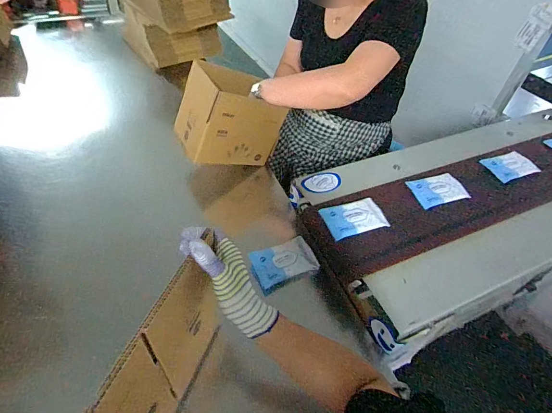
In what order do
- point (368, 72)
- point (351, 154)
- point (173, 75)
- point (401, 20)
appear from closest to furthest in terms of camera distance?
point (368, 72)
point (401, 20)
point (351, 154)
point (173, 75)

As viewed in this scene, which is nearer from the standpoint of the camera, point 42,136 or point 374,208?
point 374,208

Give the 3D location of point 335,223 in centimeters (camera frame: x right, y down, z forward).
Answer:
(13.3, 3.8, 74.1)

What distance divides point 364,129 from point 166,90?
3.412 ft

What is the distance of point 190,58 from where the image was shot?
1.479 meters

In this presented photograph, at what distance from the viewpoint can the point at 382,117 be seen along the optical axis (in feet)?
3.772

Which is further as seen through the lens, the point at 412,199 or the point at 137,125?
the point at 137,125

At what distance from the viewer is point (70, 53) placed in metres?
2.130

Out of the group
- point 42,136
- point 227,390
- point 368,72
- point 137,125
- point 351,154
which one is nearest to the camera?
point 227,390

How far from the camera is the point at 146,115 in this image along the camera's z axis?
1.856 m

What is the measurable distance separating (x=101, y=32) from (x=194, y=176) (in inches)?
69.41

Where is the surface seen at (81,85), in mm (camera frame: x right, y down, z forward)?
(-1314, -820, 2250)

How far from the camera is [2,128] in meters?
1.945

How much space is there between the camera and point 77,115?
7.342 ft

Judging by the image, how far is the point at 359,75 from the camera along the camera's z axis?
0.795m

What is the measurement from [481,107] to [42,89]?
2607 mm

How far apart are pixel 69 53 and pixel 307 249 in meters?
2.213

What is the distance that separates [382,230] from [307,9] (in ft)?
2.550

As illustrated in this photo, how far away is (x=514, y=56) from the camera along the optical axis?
63.79 inches

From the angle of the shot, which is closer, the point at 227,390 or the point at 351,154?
the point at 227,390

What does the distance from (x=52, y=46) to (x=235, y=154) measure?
189.5 centimetres

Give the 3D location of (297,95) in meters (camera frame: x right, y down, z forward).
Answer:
(0.054, -0.274, 0.824)

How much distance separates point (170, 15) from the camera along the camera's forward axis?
133.7cm
